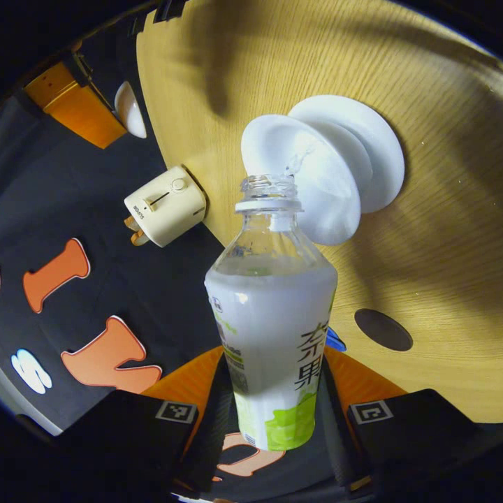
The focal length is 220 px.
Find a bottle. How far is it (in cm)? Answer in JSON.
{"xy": [270, 280], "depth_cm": 7.9}
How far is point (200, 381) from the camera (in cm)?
8.8
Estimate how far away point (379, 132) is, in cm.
9.2
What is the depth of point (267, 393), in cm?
9.0
